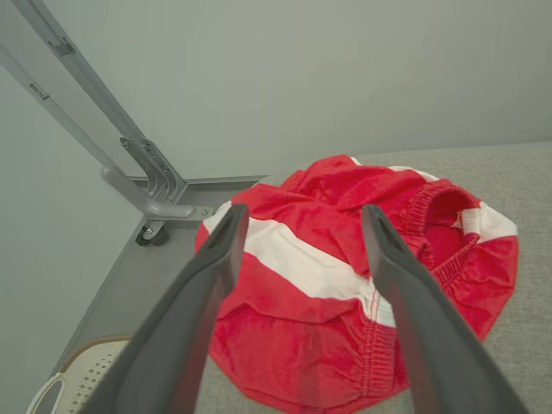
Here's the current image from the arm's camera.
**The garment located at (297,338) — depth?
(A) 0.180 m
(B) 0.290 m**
A

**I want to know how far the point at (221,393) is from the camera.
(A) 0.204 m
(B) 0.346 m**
A

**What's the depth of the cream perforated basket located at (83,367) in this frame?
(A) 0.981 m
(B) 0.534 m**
B

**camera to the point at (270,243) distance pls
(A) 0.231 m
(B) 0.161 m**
A

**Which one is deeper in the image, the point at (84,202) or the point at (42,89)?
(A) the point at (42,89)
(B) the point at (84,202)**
B

